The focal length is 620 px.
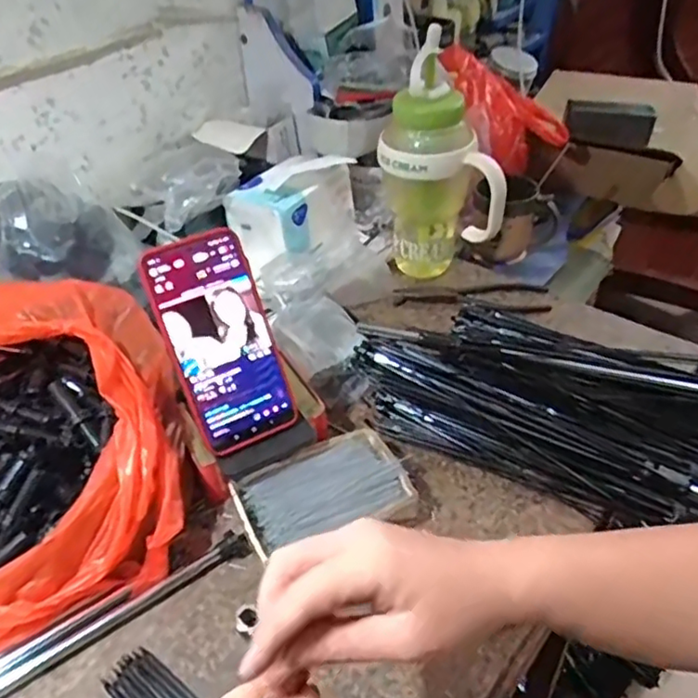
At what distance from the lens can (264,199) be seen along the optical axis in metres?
0.716

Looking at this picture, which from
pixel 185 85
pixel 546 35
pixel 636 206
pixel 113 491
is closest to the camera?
pixel 113 491

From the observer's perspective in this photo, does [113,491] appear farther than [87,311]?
No

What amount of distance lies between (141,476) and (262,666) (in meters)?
0.215

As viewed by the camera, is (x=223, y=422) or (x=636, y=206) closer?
(x=223, y=422)

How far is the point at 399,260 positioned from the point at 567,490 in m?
0.379

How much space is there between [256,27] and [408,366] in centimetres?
54.9

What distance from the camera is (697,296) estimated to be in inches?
53.97

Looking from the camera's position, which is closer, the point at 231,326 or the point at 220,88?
the point at 231,326

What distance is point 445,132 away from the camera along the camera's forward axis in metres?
0.656

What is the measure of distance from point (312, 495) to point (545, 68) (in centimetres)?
112.7

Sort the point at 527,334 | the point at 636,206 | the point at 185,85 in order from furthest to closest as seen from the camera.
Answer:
the point at 636,206 > the point at 185,85 > the point at 527,334

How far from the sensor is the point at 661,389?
546 millimetres

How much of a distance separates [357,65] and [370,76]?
26 millimetres

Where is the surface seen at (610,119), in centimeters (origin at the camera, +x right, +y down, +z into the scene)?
(38.7, -34.0, 92.5)

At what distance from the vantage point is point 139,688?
1.351 ft

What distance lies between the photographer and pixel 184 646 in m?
0.434

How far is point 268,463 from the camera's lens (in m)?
0.501

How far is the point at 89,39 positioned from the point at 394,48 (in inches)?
18.50

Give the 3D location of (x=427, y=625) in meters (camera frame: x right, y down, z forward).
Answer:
(0.035, 0.122, 0.276)

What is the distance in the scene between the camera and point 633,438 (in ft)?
1.716

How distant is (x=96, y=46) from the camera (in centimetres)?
70.5

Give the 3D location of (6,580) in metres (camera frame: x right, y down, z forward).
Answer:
(-0.231, 0.156, 0.420)
